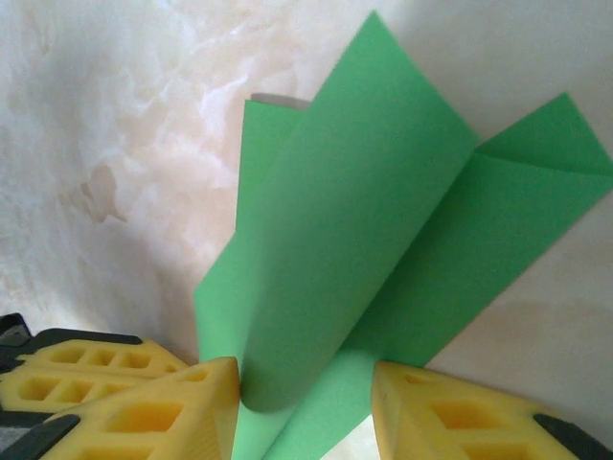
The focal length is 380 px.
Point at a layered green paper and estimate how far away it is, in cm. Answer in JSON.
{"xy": [381, 229], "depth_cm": 7.3}
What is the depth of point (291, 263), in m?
0.089
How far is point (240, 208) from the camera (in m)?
0.111
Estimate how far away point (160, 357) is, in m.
0.143
